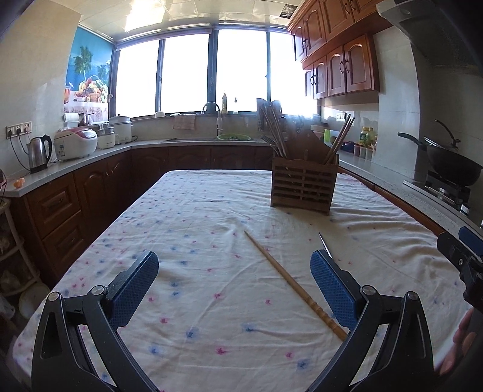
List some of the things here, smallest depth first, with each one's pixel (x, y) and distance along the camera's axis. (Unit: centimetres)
- wooden chopstick: [338, 330]; 13.1 cm
- wooden utensil holder: [301, 184]; 38.4 cm
- seasoning bottle: [371, 134]; 104.6 cm
- seasoning bottle: [363, 140]; 112.2 cm
- white rice cooker: [122, 125]; 154.2 cm
- green basin: [229, 136]; 161.6 cm
- pink towel: [184, 121]; 181.9 cm

